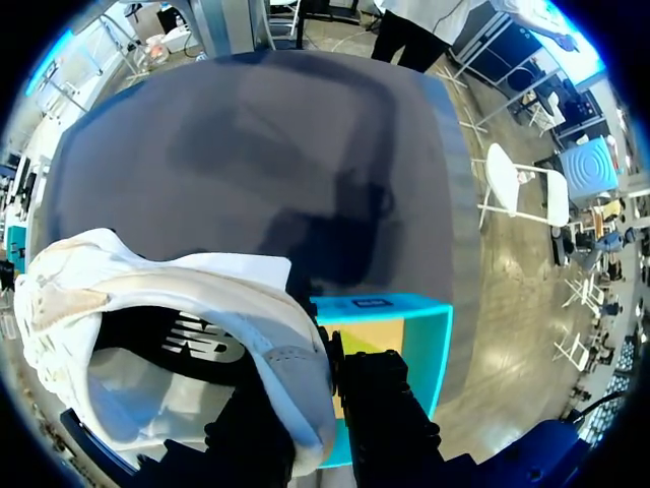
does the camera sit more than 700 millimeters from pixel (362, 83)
nope
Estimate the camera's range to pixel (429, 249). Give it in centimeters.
about 41.6 centimeters
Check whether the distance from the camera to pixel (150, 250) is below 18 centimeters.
nope
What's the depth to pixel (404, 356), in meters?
about 0.380 meters
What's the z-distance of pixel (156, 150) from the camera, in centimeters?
about 34.8 centimeters
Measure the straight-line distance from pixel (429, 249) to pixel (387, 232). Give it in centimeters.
about 10.5 centimeters
